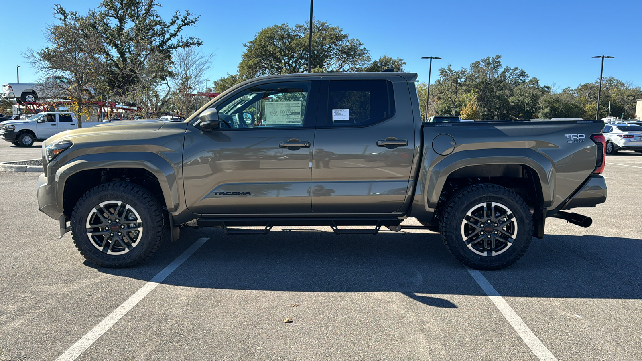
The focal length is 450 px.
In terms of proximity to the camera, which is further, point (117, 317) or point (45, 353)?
point (117, 317)

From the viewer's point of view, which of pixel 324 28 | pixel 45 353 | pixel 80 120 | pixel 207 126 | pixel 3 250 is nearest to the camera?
pixel 45 353

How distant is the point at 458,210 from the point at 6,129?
2608 centimetres

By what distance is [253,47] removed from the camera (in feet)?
166

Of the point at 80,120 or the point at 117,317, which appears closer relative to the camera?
the point at 117,317

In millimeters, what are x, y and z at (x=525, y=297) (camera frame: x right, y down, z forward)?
(1790, 1022, 3926)

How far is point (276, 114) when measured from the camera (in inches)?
181

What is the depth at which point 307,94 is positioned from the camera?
4.62 metres

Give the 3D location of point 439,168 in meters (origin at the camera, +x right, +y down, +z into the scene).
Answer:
(1.17, -0.12, 4.44)

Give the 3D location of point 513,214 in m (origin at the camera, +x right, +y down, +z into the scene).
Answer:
(1.92, 0.34, 4.49)

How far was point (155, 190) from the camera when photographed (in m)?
4.93

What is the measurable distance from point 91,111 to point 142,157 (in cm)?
2589

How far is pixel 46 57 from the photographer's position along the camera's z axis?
17.4m

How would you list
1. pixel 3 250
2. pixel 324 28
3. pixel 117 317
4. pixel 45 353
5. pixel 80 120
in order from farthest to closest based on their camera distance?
pixel 324 28 → pixel 80 120 → pixel 3 250 → pixel 117 317 → pixel 45 353

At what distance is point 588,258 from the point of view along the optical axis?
5.04 meters

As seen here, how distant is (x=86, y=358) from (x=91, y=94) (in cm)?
2141

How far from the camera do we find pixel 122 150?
445cm

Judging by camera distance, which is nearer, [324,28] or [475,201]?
[475,201]

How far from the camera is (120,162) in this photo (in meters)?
4.43

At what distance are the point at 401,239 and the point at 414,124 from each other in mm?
1911

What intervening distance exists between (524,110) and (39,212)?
7474 centimetres

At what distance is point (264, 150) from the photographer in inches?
174

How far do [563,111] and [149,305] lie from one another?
82.1 m
